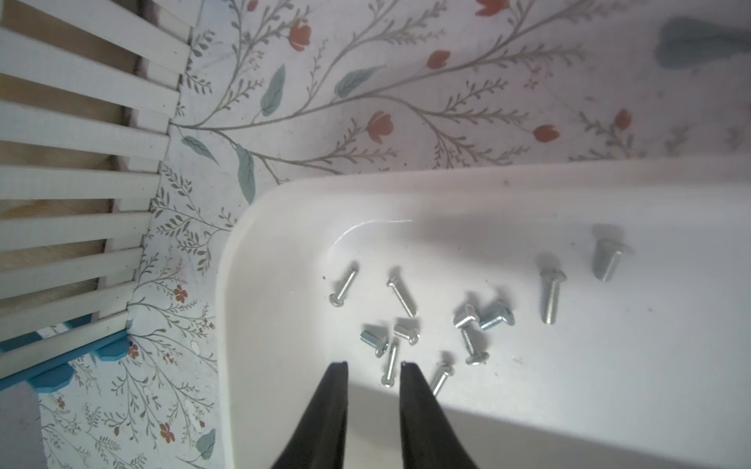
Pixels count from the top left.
What left-right shift would put the TCP in line with the long screw seen at (337, 297)? Give it in m.
Answer: Left by 0.02 m
After going 0.14 m forward, am I still short of the long screw seen at (337, 297)? Answer yes or no.
Answer: No
What is the lateral distance, with direction, from the gripper tips to the short screw seen at (394, 282)? Give it in m.
Answer: Right by 0.01 m
Where along the depth axis is the short screw seen at (394, 282), counting from the camera? Give it in m.
Answer: 0.15 m
